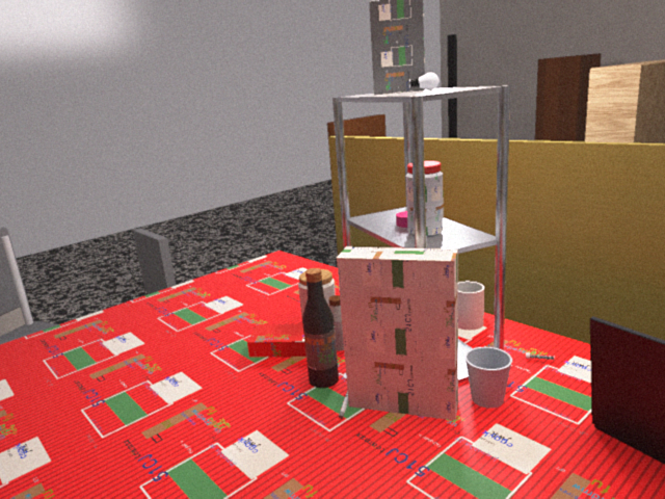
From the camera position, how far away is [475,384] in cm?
89.0

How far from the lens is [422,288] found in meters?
0.81

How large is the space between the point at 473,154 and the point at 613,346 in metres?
0.85

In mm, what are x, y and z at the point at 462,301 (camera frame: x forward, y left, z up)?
(1152, -290, -117)

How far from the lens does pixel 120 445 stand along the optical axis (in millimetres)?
871

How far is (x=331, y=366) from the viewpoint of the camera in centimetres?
98.4

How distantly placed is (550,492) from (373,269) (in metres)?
0.40

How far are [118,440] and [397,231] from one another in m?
0.63

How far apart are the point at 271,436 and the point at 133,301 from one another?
798 mm

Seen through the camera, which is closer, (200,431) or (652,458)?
(652,458)

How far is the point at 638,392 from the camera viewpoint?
73.5cm

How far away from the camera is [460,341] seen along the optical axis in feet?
3.62

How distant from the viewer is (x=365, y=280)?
0.84 m

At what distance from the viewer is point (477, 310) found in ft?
3.79

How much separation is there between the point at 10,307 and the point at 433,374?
175.1 cm

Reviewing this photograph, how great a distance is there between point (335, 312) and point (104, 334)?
62.4 centimetres

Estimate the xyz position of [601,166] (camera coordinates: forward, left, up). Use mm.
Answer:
(1241, -637, 196)

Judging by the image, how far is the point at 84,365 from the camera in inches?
45.15

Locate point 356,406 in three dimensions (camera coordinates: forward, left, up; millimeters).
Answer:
(923, -44, -282)
